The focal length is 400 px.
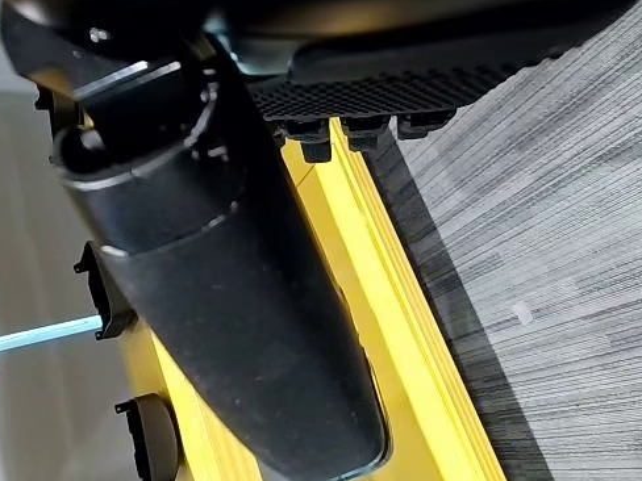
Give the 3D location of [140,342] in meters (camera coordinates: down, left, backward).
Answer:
(0.160, 0.287, -0.623)

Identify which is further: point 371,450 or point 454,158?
point 454,158

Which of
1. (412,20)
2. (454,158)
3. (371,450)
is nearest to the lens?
(412,20)

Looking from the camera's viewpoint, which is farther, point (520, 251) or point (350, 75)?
point (520, 251)

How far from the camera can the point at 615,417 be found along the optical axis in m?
0.612

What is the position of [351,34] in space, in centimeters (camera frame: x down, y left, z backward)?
(-2.7, -0.4, -5.3)

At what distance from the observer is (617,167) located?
1.891 ft

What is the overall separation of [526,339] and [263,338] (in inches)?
30.24

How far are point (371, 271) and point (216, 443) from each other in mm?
395

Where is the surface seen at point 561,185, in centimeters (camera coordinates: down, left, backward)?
(-8.8, -38.5, -63.9)

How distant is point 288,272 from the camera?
61mm

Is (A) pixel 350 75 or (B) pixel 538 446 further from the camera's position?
(B) pixel 538 446

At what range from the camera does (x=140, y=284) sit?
0.190 ft

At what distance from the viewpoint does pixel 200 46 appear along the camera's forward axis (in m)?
0.052

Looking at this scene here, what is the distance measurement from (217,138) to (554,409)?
32.46 inches

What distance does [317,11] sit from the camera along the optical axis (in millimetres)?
49

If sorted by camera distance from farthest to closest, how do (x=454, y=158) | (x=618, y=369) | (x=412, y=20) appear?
(x=454, y=158)
(x=618, y=369)
(x=412, y=20)

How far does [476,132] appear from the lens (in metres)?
0.739

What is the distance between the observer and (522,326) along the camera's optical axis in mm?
712

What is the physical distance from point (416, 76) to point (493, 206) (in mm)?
731

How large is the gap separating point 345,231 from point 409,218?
18.9 cm

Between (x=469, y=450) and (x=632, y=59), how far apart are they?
0.615 m

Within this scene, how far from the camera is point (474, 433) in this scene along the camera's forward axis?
0.626m
